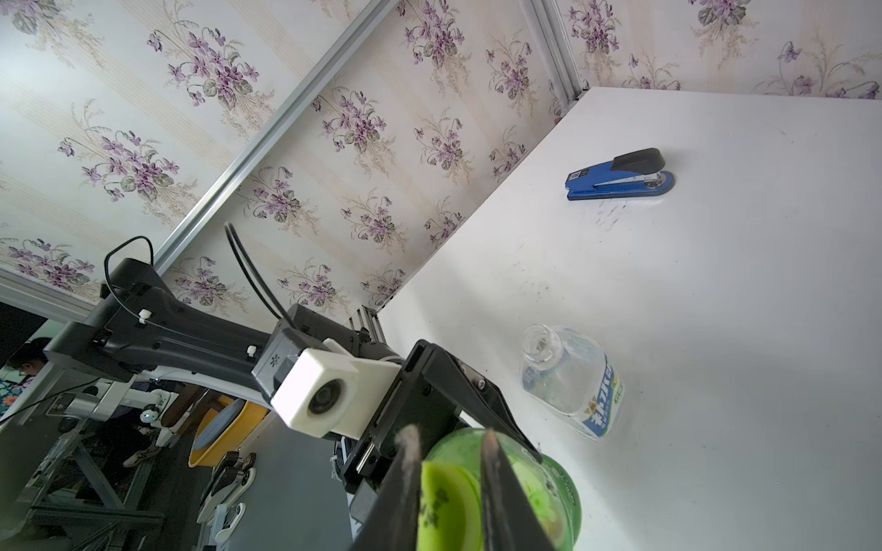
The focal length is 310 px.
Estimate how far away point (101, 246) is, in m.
0.547
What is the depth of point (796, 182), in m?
0.361
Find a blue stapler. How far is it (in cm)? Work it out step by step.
Location: (629, 177)
Opposite edges: (614, 158), (622, 197)
Size in pixels = sqrt((622 - 614)**2 + (197 - 158)**2) = 40 px
Real size ~ 5.8 cm
Depth = focal length * real size / size in pixels = 310 * 5.8 / 40 = 45.0 cm
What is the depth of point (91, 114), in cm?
47.5
